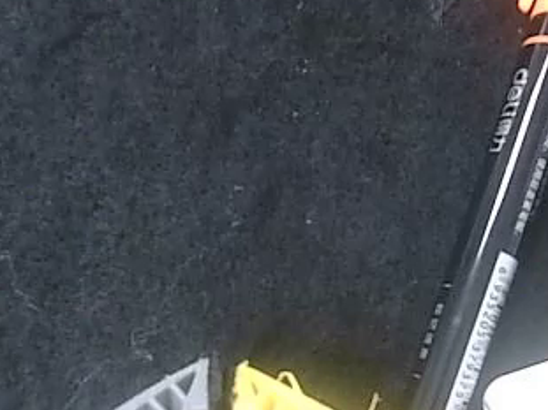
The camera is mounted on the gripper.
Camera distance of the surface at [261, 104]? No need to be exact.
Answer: 14 centimeters
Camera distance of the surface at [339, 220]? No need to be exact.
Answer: 14 centimeters
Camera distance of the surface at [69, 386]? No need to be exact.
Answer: 14 centimeters
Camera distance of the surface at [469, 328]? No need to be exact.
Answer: 13 centimeters
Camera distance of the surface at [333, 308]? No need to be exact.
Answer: 14 centimeters
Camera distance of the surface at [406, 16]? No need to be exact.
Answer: 14 centimeters
